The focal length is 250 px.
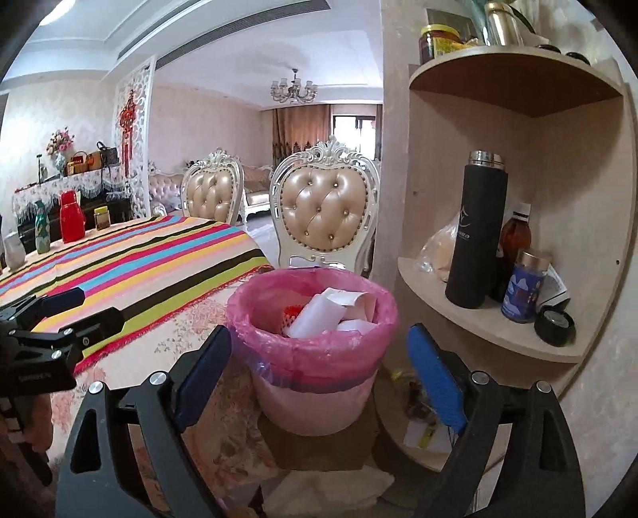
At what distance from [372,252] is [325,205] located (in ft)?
0.97

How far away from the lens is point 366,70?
3121 mm

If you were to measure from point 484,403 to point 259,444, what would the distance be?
1.495 ft

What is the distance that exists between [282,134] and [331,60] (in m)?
2.73

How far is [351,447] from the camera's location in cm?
36.7

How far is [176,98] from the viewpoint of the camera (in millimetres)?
2804

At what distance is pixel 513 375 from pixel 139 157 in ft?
10.63

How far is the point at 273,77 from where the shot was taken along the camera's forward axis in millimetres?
3374

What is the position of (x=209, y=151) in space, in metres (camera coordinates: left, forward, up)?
(2.074, 3.835, 2.056)

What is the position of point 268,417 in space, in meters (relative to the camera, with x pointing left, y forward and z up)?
(0.092, 0.353, -0.265)

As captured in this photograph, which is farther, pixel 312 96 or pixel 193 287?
pixel 312 96

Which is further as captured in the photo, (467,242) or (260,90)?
(260,90)

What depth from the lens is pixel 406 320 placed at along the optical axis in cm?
54.1

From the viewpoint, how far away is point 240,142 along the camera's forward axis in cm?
458.5

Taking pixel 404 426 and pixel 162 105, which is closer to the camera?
pixel 404 426

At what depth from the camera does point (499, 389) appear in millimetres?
60

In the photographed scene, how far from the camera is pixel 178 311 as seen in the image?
0.32 m

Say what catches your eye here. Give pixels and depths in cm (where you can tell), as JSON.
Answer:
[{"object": "corner shelf", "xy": [491, 323], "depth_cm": 26.7}, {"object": "red flask", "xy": [72, 217]}, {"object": "black flask", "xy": [475, 231], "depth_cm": 27.4}]
